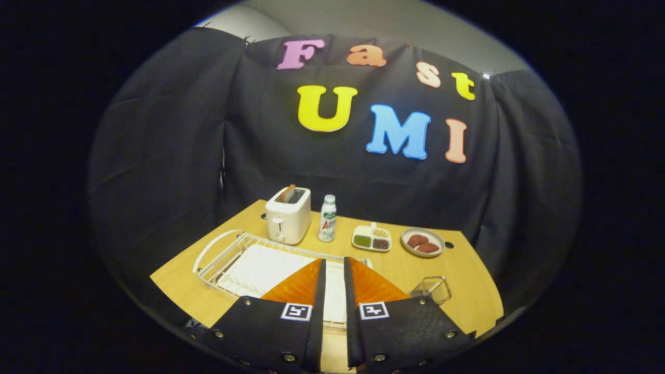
Given pixel (x=391, y=293) and pixel (x=330, y=193), return the one farther from the camera. Answer: Pixel (x=330, y=193)
Between pixel (x=328, y=310) and pixel (x=436, y=135), which is at greater depth? Answer: Pixel (x=436, y=135)
I'm trying to figure out if pixel (x=396, y=241) or pixel (x=220, y=279) is closer to the camera. Which? Answer: Pixel (x=220, y=279)
Tell me the distance from the camera to pixel (x=359, y=163). I need it in millimetres. Answer: 886 mm
Straight-line distance, pixel (x=396, y=241) to pixel (x=328, y=310) in millimetres? Answer: 408 mm
how far is pixel (x=391, y=293) from pixel (x=436, y=135) in real life
I need it in millimetres. Answer: 1012 mm
